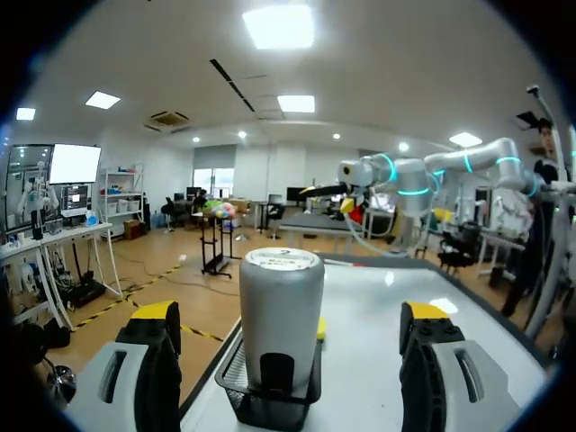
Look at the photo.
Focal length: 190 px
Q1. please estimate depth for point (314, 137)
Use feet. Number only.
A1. 14.6

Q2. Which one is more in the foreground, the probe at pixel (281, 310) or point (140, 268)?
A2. probe at pixel (281, 310)

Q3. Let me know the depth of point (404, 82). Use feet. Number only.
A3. 5.4

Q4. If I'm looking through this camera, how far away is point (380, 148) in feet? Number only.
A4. 14.8

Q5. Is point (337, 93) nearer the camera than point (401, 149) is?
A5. yep

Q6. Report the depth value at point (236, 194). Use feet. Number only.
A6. 15.8

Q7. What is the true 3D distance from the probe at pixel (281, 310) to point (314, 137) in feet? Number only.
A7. 16.1

